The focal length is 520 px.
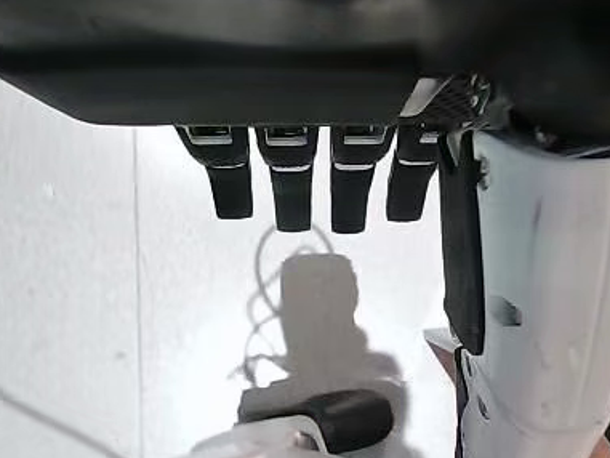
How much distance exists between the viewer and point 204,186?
65.2 centimetres

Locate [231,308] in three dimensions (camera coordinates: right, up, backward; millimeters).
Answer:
(-89, -96, -617)

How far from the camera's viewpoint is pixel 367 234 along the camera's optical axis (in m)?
0.630

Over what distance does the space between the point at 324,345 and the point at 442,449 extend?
179mm

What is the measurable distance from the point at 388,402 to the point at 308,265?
186 millimetres

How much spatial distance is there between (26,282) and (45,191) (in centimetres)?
11.4

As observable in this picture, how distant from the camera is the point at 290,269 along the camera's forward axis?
2.052ft

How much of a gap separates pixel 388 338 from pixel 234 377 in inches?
7.30

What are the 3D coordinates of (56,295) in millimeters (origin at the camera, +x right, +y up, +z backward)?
(-296, -81, -625)

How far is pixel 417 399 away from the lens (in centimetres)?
58.3

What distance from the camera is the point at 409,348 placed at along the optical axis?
596mm

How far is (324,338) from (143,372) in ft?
0.702

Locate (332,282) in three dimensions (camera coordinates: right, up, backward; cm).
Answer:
(3.2, -6.6, -61.9)

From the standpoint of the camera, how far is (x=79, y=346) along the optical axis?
0.610 m

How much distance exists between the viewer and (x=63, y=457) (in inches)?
22.87

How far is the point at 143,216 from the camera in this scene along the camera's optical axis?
64.5 cm

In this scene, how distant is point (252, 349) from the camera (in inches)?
23.75

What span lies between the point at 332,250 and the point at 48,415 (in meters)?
0.378
